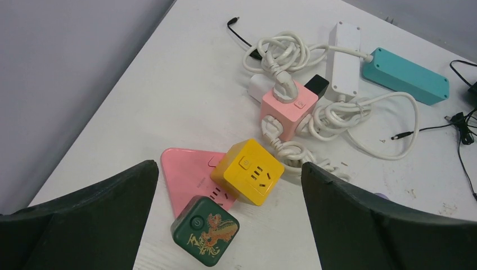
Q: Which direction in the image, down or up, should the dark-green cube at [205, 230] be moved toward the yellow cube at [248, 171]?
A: Up
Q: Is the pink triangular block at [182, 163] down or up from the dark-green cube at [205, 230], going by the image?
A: Up
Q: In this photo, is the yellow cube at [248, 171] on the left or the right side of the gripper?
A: Right
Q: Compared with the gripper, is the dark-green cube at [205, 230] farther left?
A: Yes
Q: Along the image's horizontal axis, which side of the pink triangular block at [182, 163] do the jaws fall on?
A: Right
